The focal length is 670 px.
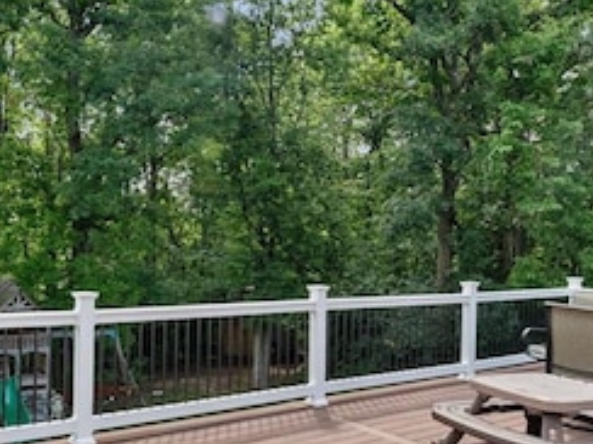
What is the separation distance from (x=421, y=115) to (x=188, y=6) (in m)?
4.52

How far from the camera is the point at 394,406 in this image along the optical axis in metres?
5.77

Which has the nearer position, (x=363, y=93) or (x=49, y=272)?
(x=49, y=272)

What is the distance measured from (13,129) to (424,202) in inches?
318

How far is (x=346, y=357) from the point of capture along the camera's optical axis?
11363mm

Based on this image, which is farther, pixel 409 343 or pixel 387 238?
pixel 387 238

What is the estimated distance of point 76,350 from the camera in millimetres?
4233

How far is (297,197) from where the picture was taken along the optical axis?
13213 millimetres

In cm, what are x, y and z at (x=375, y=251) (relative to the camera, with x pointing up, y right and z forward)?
(-59, 146, 1362)

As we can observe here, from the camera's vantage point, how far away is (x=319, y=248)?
13438 mm

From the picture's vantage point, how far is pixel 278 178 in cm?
1277

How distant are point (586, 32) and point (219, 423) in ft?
30.1

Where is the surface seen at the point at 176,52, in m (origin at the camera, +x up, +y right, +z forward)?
(2.82, -2.06, 11.06)

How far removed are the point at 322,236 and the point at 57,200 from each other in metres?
5.17

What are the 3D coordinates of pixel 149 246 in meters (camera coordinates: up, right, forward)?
(-0.46, -2.76, 12.12)

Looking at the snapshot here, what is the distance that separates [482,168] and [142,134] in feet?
18.2

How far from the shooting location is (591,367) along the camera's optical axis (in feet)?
17.0

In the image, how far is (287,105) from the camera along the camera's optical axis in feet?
46.2

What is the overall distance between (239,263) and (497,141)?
199 inches

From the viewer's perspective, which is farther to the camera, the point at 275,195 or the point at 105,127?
the point at 275,195

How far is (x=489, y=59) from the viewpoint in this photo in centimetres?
1191
